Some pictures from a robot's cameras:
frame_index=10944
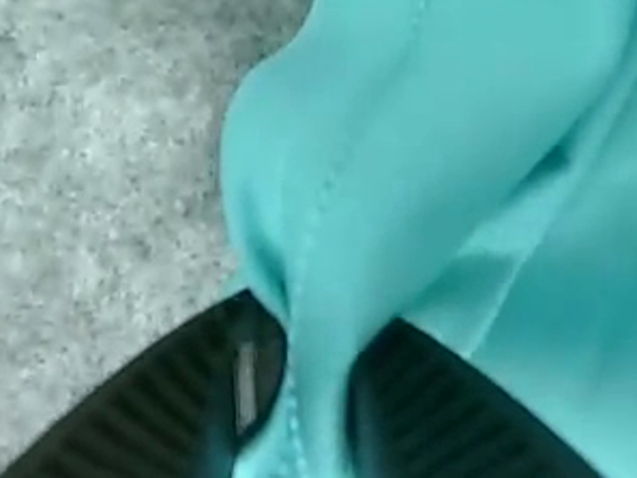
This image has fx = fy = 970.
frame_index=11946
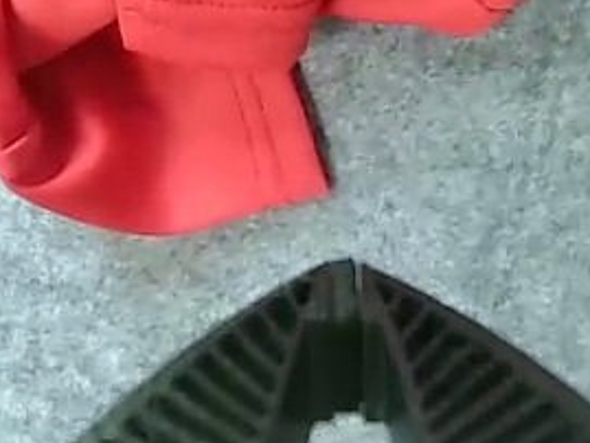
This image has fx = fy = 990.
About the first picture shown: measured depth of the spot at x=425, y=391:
4.5 inches
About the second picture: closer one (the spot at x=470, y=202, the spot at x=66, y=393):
the spot at x=470, y=202
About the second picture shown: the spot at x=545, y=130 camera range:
9.8 inches
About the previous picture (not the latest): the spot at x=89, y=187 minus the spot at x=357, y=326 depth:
1.1 inches
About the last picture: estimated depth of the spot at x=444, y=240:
10.4 inches
